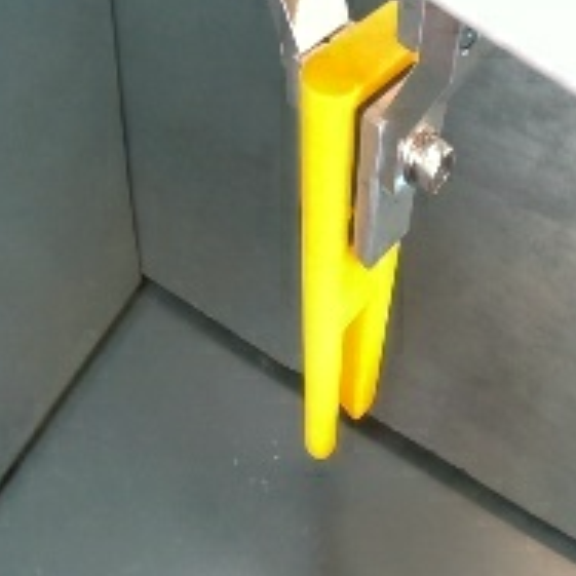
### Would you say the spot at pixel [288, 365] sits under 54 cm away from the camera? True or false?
True.

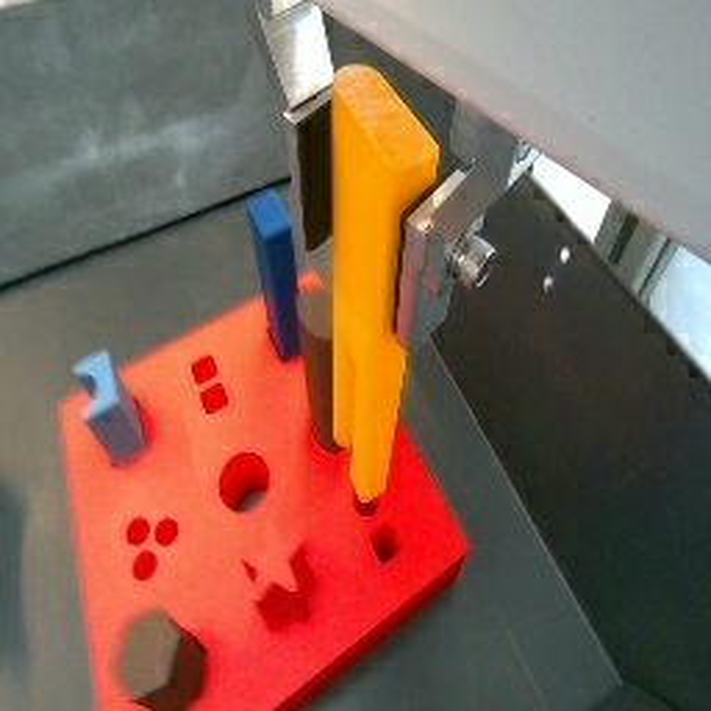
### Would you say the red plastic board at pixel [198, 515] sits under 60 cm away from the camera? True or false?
True.

